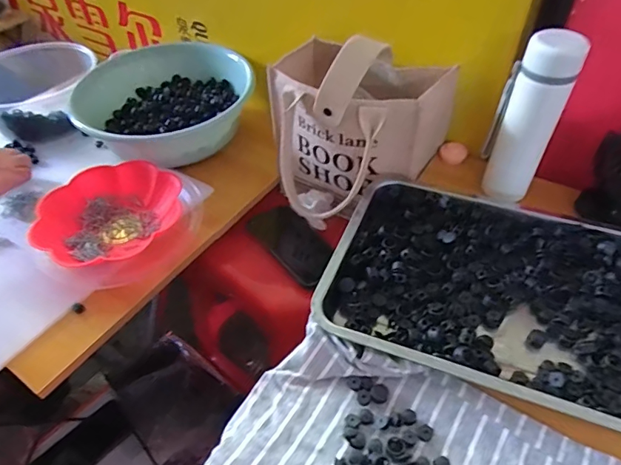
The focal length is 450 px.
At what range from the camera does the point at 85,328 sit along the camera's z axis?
1.811 ft

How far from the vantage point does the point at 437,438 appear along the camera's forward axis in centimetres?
40.8

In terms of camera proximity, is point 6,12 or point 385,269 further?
point 6,12

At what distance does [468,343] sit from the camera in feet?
1.494

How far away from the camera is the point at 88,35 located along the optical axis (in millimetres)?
1195

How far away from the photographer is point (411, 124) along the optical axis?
0.567m

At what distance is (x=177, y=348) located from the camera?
0.820 m

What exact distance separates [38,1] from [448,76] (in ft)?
3.419

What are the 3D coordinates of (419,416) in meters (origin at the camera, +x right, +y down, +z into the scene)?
(0.103, 0.174, 0.422)

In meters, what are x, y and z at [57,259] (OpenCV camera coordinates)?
(-0.321, 0.034, 0.568)

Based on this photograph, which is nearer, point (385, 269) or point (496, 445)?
point (496, 445)

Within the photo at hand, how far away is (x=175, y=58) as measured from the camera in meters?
0.868

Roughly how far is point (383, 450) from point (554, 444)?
15.2 centimetres

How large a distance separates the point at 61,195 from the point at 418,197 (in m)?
0.505

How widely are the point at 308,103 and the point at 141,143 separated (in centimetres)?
26.3

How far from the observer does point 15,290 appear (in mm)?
596

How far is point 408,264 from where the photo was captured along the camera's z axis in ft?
1.694

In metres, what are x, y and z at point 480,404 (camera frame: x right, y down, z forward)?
(0.162, 0.164, 0.426)

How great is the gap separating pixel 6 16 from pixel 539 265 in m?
1.294

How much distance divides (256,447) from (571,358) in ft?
1.089

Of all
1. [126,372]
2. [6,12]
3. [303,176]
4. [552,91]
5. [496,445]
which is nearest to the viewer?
[496,445]

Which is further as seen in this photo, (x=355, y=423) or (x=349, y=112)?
(x=349, y=112)

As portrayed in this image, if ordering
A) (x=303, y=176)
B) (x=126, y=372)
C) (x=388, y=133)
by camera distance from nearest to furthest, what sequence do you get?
(x=388, y=133) → (x=303, y=176) → (x=126, y=372)
